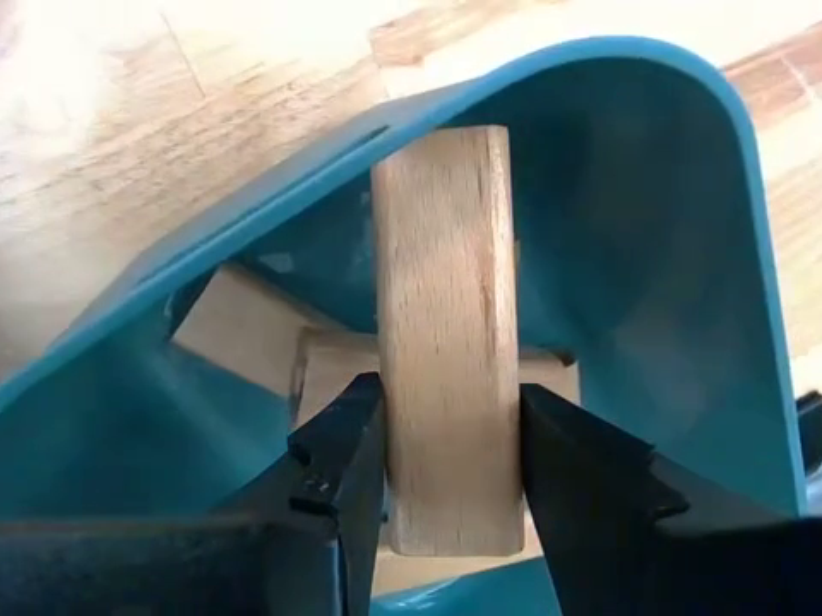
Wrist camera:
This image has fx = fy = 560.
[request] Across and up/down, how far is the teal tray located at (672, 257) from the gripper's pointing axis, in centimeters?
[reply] Shift 4.8 cm to the right and 2.6 cm up.
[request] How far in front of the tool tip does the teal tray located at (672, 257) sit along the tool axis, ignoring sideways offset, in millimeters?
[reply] Approximately 19 mm.
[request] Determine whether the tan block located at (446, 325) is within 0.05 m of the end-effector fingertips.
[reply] yes
